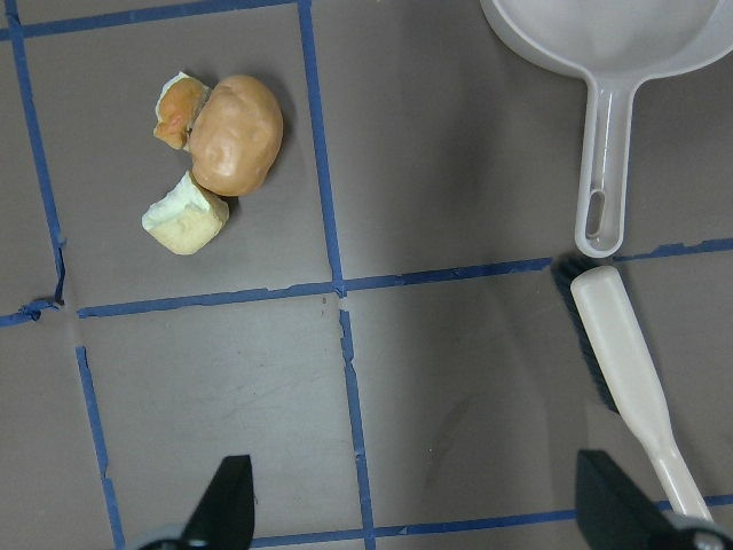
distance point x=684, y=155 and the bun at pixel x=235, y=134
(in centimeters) approx. 36.7 cm
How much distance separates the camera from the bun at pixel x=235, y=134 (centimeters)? approx. 39.6 cm
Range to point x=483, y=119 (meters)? approx. 0.442 m
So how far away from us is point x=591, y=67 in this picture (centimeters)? approx. 43.2 cm
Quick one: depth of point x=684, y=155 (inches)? approx. 17.5 in
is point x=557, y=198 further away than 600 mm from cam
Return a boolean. false
